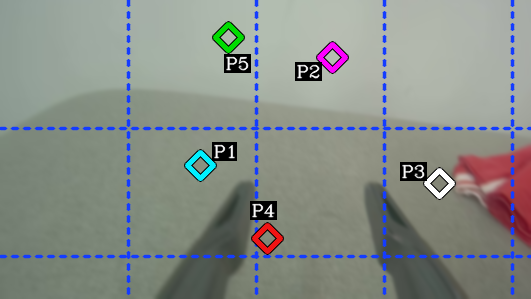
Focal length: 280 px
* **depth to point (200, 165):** 27 centimeters
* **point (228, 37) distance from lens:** 57 centimeters
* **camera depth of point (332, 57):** 57 centimeters
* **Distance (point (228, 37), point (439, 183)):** 47 centimeters
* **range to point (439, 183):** 26 centimeters
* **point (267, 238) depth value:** 20 centimeters
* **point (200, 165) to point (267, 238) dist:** 11 centimeters
